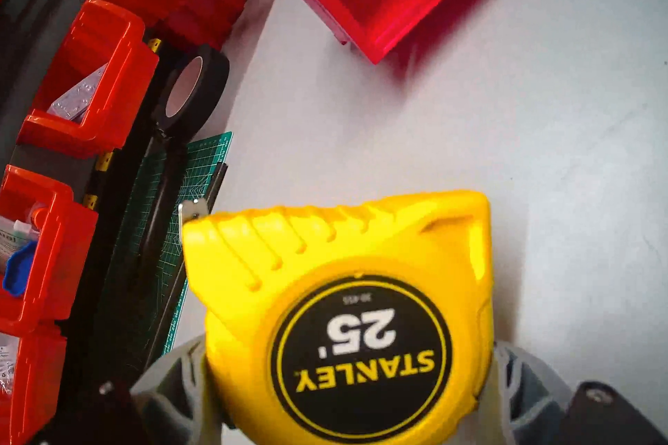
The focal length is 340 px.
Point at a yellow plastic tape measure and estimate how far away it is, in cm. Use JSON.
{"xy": [349, 318], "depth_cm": 7.9}
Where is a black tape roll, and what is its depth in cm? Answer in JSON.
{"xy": [195, 85], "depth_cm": 33.6}
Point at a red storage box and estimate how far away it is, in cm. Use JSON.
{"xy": [105, 32], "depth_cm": 22.4}
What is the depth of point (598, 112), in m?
0.12
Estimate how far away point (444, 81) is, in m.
0.17
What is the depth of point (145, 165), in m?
0.43
